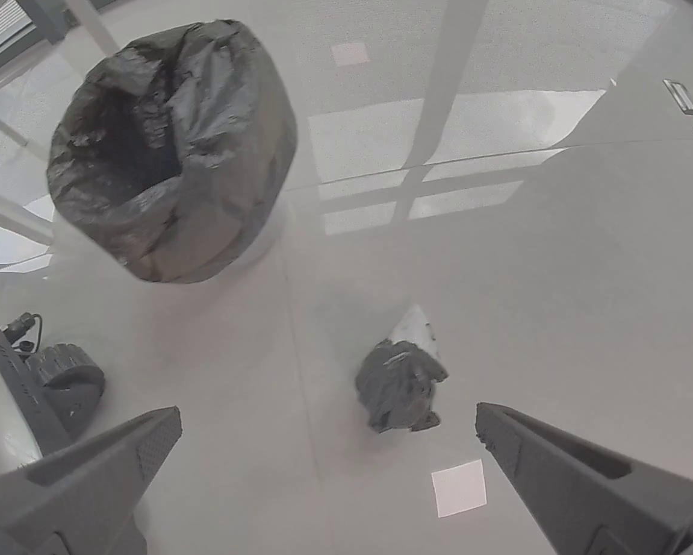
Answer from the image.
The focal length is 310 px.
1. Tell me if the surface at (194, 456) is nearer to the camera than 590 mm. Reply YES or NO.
YES
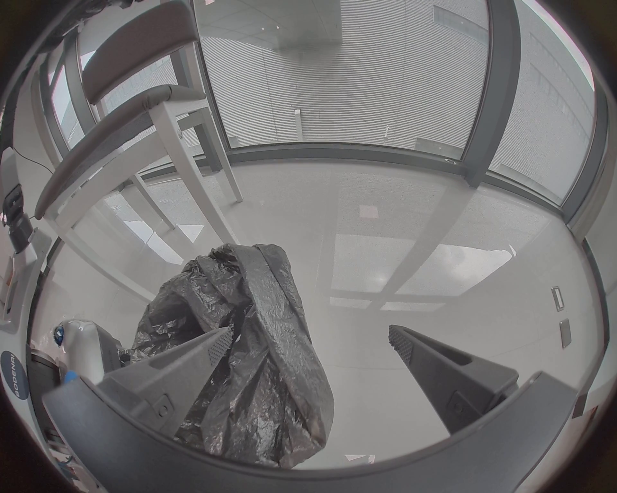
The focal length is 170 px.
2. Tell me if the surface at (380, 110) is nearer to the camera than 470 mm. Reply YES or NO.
NO
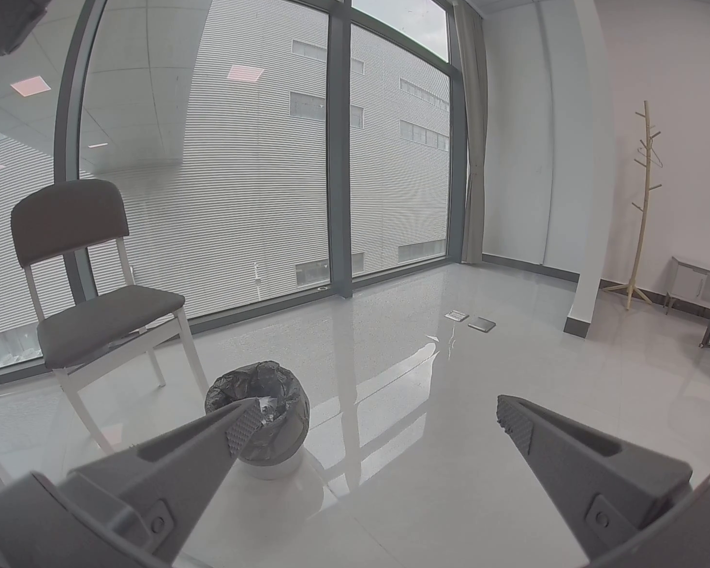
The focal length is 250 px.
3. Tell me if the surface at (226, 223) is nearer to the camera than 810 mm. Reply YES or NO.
NO
